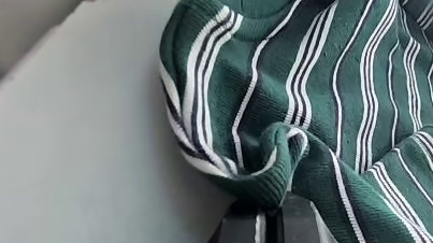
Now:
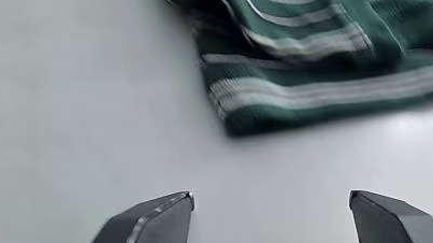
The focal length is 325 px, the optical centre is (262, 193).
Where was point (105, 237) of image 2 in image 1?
on the gripper
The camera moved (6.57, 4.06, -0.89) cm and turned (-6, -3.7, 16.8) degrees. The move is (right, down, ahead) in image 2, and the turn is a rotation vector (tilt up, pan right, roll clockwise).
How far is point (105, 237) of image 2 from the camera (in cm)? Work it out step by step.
Match in image 1: it moves with the camera, so can't triangulate
Estimated depth: about 6.7 cm
